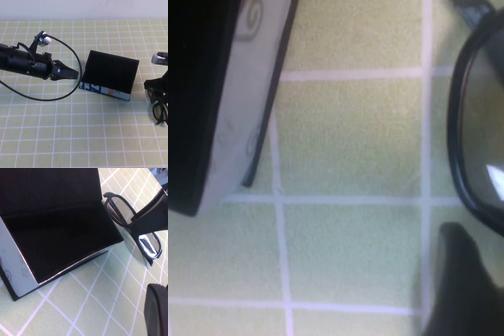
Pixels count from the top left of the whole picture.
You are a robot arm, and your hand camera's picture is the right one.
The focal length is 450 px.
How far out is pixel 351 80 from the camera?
0.129 meters

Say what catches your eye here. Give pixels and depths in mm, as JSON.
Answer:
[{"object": "case", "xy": [235, 102], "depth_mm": 112}]

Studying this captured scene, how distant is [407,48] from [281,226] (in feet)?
0.219

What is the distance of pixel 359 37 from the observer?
0.411 ft

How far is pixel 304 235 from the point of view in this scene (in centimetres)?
14.3

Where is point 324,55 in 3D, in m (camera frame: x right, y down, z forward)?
(-0.003, -0.032, 0.129)

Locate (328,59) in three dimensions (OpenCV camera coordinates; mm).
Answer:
(-2, -31, 129)

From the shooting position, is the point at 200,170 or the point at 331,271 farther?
the point at 331,271

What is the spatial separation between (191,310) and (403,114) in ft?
0.329

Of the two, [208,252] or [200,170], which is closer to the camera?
[200,170]

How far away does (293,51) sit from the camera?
0.427ft

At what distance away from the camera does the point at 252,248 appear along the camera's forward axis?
0.486 ft

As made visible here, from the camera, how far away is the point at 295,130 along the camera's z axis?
0.136 m

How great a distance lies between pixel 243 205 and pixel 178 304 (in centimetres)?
4.6

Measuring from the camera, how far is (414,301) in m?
0.141

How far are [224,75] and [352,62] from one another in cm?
4.0

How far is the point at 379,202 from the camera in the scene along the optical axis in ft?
0.445
